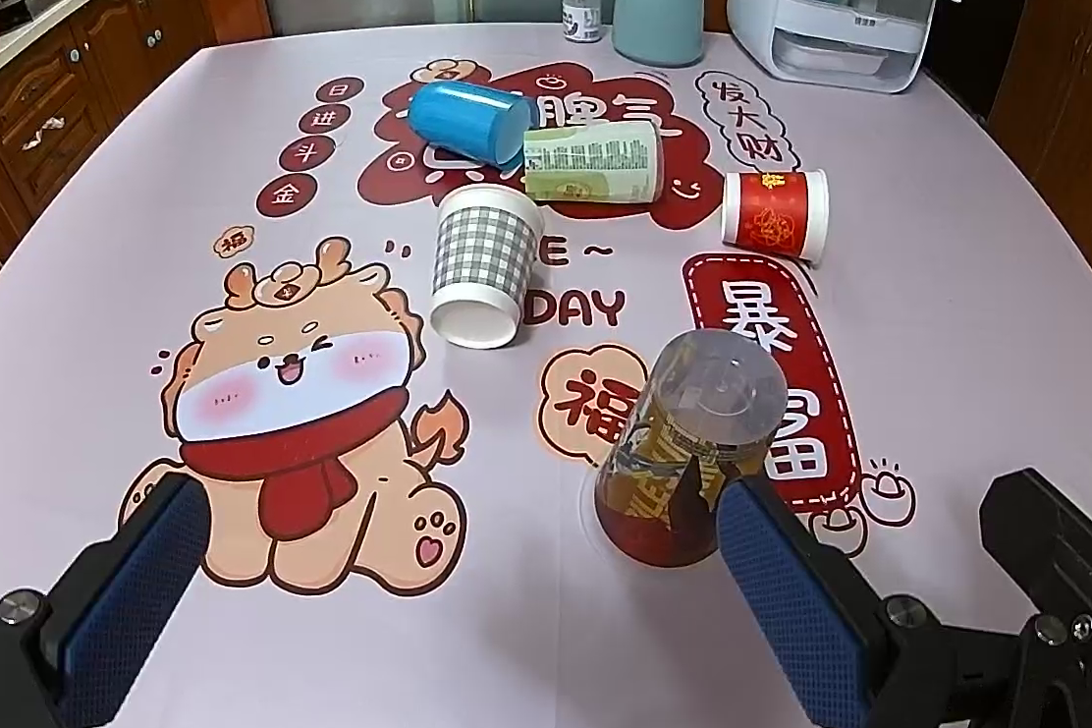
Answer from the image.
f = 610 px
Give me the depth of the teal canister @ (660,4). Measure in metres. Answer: 0.597 m
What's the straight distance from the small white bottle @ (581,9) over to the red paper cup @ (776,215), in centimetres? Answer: 42.6 cm
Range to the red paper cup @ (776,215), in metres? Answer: 0.388 m
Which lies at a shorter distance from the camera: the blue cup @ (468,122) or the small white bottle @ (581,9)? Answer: The blue cup
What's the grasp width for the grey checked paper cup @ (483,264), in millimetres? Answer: 62 mm
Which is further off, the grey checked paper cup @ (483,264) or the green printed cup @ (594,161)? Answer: The green printed cup
